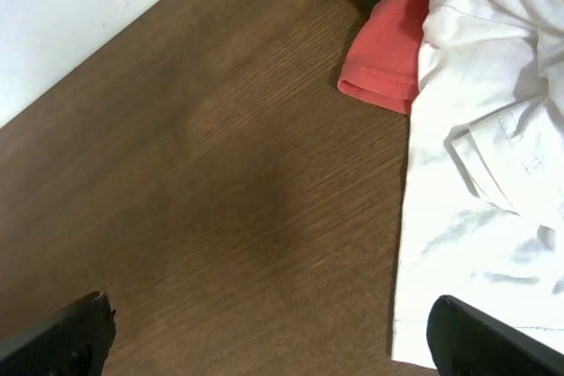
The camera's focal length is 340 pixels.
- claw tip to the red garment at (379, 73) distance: 0.163m.
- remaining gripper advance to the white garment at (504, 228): 0.076m.
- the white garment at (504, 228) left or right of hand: Right.
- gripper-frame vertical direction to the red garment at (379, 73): Up.
